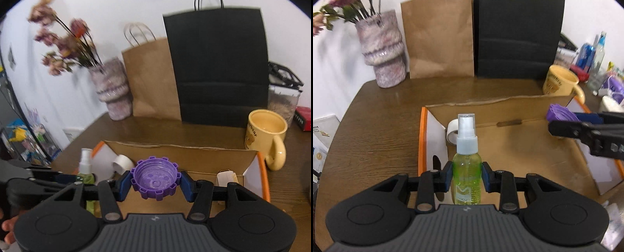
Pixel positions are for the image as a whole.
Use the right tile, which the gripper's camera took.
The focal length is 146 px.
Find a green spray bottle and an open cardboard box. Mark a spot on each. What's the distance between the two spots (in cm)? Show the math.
Green spray bottle: pixel (467, 174), depth ≈ 13.4 cm
Open cardboard box: pixel (517, 104), depth ≈ 27.1 cm
Difference in the image plane ≈ 13.4 cm
Depth difference = 27.1 − 13.4 = 13.7 cm
Total distance = √(difference in the image plane² + depth difference²) = √(13.4² + 13.7²) = 19.2 cm
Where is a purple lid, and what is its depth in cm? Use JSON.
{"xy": [560, 114], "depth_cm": 15.9}
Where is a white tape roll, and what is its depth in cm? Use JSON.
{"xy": [452, 131], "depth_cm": 24.9}
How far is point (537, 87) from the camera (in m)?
0.40
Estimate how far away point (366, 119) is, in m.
0.32
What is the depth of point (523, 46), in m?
0.34
